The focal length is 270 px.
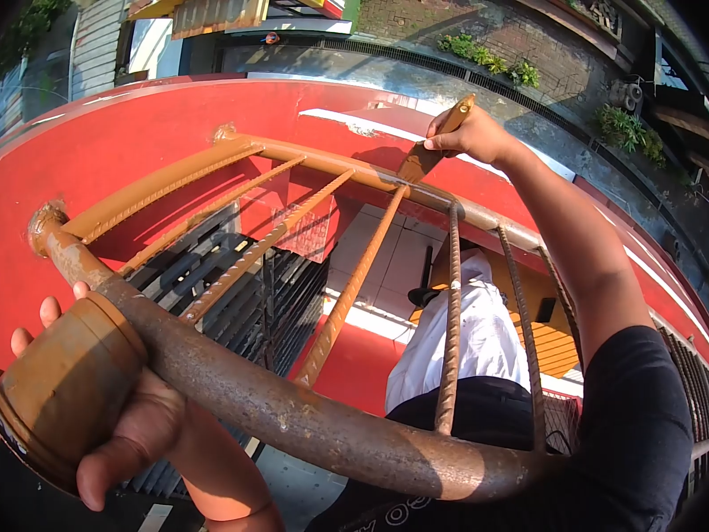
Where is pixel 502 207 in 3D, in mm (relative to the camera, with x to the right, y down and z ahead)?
(316, -126, 514)

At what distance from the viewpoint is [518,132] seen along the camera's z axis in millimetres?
3905

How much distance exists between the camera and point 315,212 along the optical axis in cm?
67.0

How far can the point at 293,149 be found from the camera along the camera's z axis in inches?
19.70

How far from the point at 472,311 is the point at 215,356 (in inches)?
21.93

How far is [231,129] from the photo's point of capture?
1.737ft

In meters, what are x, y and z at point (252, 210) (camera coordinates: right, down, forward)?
(-0.284, -0.156, 0.718)

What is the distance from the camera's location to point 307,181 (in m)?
0.631

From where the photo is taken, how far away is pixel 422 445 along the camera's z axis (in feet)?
0.427

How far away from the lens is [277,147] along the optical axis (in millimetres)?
501

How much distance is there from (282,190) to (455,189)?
1.618ft

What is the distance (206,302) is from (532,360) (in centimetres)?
29.6

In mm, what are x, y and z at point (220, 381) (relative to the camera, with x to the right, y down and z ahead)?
(-77, 67, 134)

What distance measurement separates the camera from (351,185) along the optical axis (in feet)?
2.004

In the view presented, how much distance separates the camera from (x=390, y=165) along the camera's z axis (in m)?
0.542
